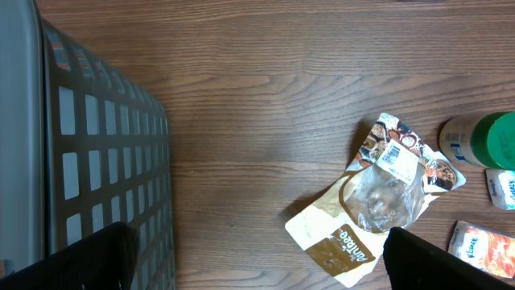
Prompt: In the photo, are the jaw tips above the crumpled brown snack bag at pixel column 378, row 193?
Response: No

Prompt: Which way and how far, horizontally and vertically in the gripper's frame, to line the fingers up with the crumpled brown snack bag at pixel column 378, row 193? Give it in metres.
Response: 0.16 m right, 0.14 m down

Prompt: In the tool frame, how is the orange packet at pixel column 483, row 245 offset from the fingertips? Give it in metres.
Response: 0.30 m right, 0.20 m down, 0.18 m forward

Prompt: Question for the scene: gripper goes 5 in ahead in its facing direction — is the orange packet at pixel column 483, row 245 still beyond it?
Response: Yes

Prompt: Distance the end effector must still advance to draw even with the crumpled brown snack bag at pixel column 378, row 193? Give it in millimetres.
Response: 217 mm

